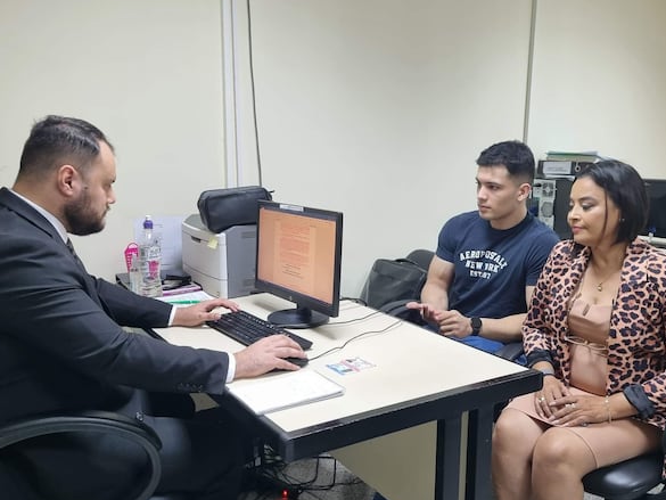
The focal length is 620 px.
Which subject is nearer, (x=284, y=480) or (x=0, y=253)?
(x=0, y=253)

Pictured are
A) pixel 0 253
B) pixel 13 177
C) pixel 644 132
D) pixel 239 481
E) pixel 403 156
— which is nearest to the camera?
pixel 0 253

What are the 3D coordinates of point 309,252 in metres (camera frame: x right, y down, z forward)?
(-0.07, 0.01, 1.93)

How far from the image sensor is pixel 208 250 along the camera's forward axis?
7.74ft

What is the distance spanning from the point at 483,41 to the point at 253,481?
101 inches

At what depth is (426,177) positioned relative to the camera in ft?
11.2

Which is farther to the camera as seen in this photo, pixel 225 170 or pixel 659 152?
pixel 659 152

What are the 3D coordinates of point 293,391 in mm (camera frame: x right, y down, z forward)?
(-91, 325, 1436)

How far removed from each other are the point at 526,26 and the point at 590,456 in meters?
2.77

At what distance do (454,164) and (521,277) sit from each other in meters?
1.39

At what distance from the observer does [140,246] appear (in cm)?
258

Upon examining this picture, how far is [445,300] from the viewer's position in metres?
2.48

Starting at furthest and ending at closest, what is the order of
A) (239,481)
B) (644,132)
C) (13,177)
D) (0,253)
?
(644,132), (13,177), (239,481), (0,253)

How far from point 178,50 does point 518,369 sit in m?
1.91

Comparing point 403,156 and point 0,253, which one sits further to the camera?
point 403,156

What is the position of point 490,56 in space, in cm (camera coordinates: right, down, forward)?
(89, -110, 350)

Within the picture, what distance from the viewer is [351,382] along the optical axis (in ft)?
4.96

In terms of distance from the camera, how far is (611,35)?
4.01m

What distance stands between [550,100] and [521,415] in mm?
2580

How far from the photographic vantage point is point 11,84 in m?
2.38

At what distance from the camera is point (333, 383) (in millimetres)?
1480

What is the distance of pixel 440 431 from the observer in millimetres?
1448

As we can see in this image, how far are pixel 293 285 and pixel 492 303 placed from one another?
0.77 meters
